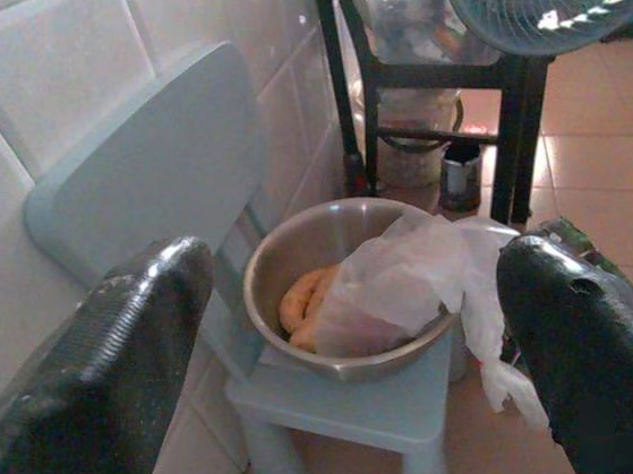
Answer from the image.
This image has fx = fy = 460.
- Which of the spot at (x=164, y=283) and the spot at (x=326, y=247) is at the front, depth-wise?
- The spot at (x=164, y=283).
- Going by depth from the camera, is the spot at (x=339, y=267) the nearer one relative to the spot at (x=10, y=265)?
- No.
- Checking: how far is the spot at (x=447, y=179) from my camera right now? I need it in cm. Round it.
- 109cm.
